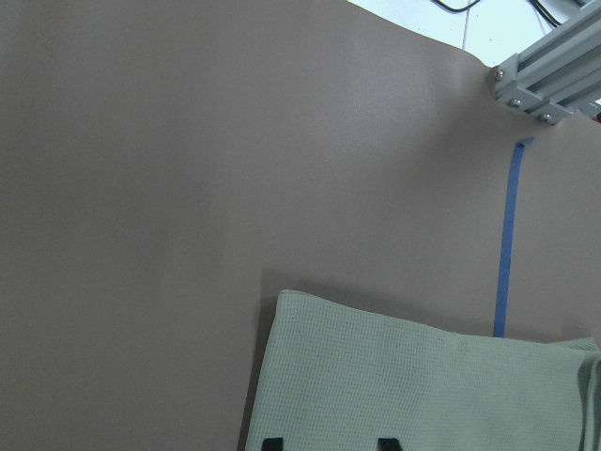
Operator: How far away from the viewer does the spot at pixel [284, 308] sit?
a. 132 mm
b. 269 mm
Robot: b
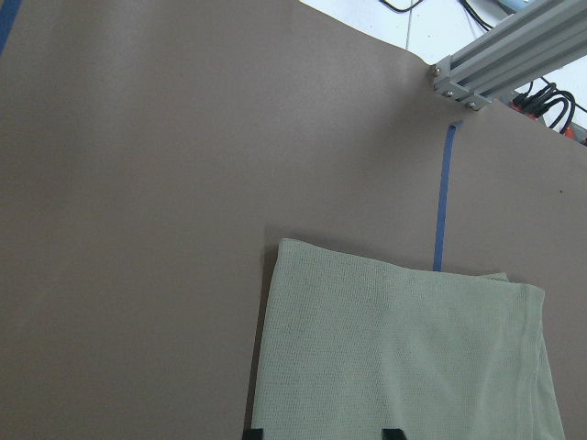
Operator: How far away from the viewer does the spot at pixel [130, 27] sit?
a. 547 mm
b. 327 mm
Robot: b
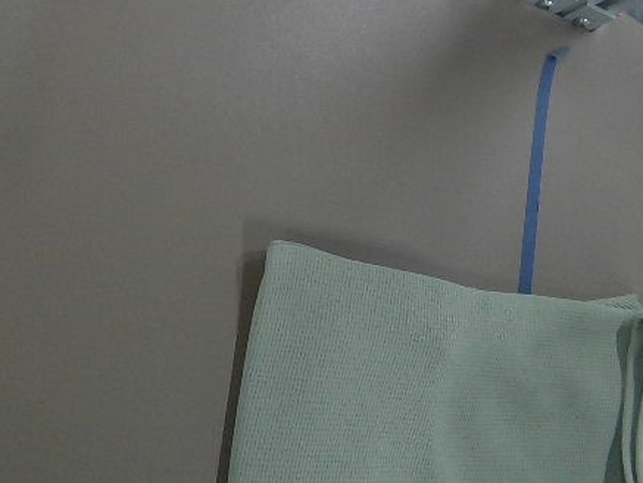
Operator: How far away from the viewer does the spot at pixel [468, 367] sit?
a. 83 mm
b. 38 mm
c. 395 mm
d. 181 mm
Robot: c
